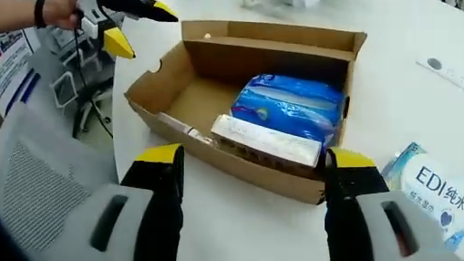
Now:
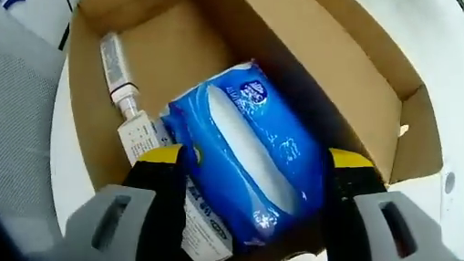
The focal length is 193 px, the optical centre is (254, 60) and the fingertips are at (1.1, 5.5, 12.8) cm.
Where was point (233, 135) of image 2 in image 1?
[273, 94]
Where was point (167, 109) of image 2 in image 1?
[230, 113]
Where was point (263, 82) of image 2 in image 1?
[270, 74]
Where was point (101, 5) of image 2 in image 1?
[146, 94]
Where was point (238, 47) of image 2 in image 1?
[245, 79]
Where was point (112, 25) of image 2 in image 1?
[158, 108]
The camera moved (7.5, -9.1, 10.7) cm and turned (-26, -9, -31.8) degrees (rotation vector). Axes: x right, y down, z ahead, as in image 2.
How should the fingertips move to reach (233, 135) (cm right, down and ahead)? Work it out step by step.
Same point in image 1: (273, 94)
Lens distortion: small
Without the rotation = (273, 94) rotated by (26, 9, 31.8) degrees = (307, 23)
Parallax in y = 23 - 135 = -112 px
Pixels from centre = 23 - 60 = -37 px
Depth = (focal length · move down - pixels from centre · move ahead) / parallax = (193 · (-9.1) - (-37) · 10.7) / (-112) = (-1756.3 - (-395.9)) / (-112) = -1360.4 / (-112) = 12.1 cm
Right of the camera ≈ -1.4 cm
Down from the camera ≈ 5.0 cm
From the fingertips = (right, down, depth) - fingertips = (-1.4, 5.0, 12.1) - (1.1, 5.5, 12.8) = (-2.5, -0.5, -0.7) cm
Between the fingers? maybe
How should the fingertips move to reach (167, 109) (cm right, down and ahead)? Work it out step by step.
Same point in image 1: (230, 113)
Lens distortion: too large to triangulate
Depth by eye ≈ 13.9 cm
Right of the camera ≈ -6.9 cm
Down from the camera ≈ 3.9 cm
From the fingertips = (right, down, depth) - fingertips = (-6.9, 3.9, 13.9) - (1.1, 5.5, 12.8) = (-8.0, -1.6, 1.1) cm
Between the fingers? no
